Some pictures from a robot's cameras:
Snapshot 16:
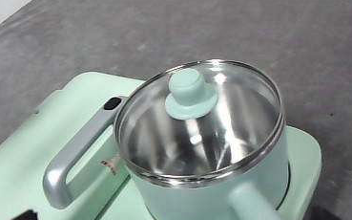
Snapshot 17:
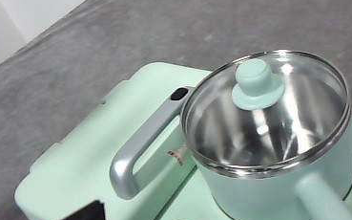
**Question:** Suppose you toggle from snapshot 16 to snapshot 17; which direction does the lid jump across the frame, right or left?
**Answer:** right

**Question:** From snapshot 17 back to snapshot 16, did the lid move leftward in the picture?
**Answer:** yes

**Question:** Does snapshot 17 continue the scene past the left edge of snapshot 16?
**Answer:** yes

